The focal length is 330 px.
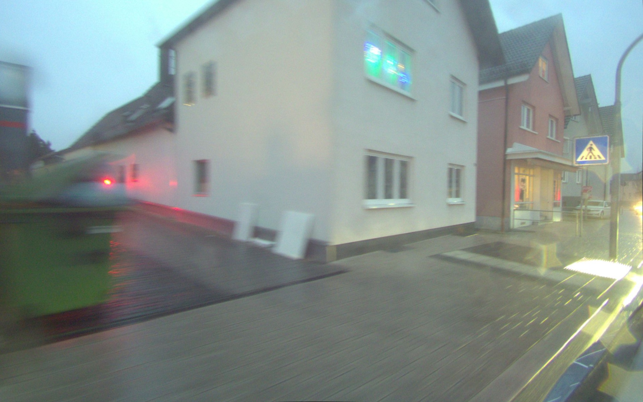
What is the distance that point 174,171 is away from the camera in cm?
1169

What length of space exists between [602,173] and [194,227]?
40712 millimetres

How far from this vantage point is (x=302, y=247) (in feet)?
22.4

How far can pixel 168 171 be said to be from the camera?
1207 cm

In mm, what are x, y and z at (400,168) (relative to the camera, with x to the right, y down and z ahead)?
(2287, -754, 9122)

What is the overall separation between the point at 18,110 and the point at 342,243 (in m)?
9.18

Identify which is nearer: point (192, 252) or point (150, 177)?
point (192, 252)

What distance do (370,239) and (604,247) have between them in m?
8.20

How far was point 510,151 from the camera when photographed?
15.2m

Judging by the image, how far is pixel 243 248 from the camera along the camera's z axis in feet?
24.5

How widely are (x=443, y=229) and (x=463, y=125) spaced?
3586mm

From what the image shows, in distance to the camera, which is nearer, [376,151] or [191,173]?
[376,151]

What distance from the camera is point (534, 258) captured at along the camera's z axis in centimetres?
771

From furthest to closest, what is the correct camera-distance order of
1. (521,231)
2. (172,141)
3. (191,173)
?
(521,231) → (172,141) → (191,173)

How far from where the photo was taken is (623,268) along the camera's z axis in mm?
7305

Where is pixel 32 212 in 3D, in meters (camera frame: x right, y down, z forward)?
(-2.53, 0.13, 2.96)

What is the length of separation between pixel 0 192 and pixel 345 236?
5257mm

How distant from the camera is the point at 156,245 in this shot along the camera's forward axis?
24.4 ft

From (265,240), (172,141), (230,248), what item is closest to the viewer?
(230,248)

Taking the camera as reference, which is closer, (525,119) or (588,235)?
(588,235)

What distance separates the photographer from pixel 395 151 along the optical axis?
823 cm

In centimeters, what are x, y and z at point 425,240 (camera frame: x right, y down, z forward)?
(302, 115, 928)

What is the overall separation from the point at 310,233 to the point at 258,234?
1.88 m
